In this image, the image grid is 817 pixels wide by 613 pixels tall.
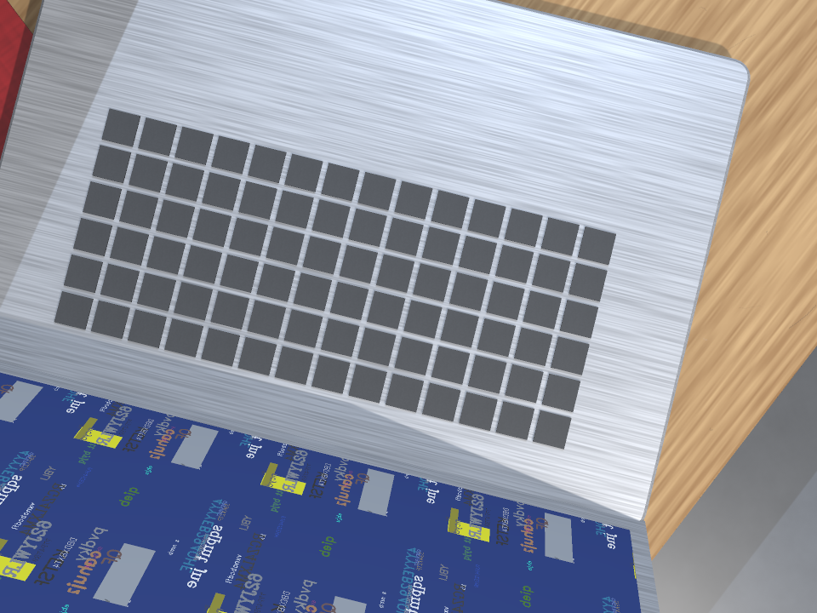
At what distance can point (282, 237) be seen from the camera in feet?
1.600

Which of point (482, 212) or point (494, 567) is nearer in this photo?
point (494, 567)

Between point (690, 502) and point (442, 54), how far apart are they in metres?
0.261

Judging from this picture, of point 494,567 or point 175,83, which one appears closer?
point 494,567

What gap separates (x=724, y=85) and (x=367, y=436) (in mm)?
253

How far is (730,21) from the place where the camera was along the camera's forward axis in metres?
0.506

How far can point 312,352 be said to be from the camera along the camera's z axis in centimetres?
48.7

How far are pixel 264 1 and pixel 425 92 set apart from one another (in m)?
0.094

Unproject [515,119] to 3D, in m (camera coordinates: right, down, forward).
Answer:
(0.054, -0.094, 0.490)

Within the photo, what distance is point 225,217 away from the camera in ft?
1.601

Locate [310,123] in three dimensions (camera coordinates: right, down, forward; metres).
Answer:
(-0.050, -0.092, 0.490)

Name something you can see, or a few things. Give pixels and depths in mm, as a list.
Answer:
- laptop (346, 304): 487 mm

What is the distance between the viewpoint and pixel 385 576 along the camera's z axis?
1.348ft

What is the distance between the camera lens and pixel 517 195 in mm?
489

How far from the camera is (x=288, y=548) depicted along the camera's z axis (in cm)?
41.3

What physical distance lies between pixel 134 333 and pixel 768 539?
939 millimetres

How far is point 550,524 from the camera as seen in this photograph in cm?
46.6
